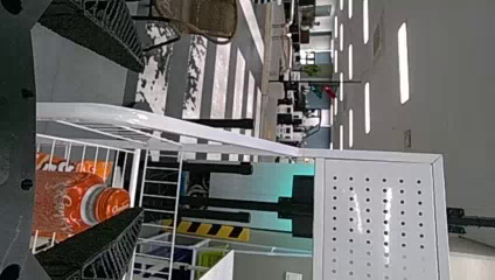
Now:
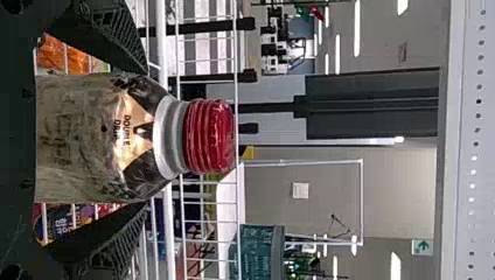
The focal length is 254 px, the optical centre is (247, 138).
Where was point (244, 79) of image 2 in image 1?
[241, 171]
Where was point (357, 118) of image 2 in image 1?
hidden
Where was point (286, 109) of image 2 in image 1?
[272, 208]
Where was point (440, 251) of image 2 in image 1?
out of view
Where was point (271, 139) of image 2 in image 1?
[267, 223]
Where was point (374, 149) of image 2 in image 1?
hidden
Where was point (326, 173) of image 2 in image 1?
hidden
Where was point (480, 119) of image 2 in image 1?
out of view
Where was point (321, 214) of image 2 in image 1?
out of view
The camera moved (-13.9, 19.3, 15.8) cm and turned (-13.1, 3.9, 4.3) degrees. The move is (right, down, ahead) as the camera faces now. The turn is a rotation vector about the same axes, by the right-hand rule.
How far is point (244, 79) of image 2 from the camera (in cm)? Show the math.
Match in image 1: (241, 171)
Lens distortion: small
Corrected for the turn = (241, 171) rotated by (13.1, -3.9, -4.3) degrees = (224, 114)
Shift in y = 114 - 79 = 35 px
Pixels from centre = 114 - 138 = -24 px
Depth = (focal length × move down - pixels from centre × move ahead) / shift = (254 × 19.3 - (-24) × 15.8) / 35 = (4902.2 - (-379.2)) / 35 = 5281.4 / 35 = 150.9 cm
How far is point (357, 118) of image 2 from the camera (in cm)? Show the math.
Match in image 1: hidden, so can't triangulate
Depth ≈ 122.5 cm
